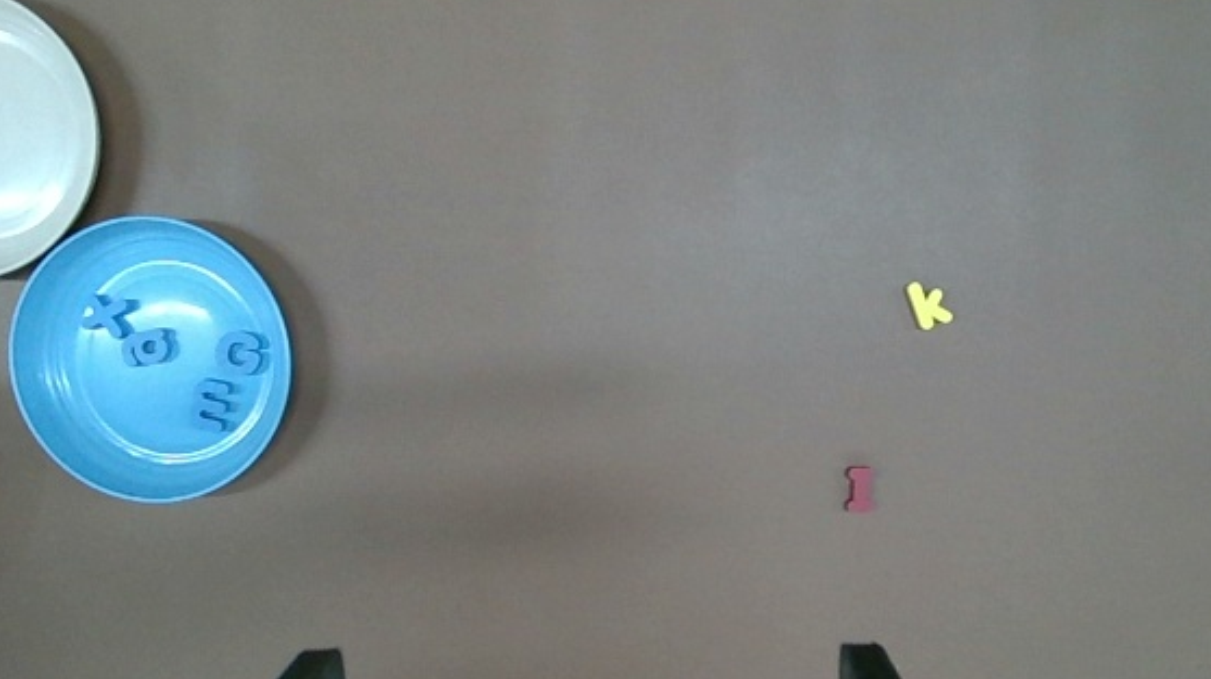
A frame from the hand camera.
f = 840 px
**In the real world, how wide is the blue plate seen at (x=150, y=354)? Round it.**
Best guess: 0.20 m.

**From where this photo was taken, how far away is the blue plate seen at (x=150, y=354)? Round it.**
That's 0.59 m.

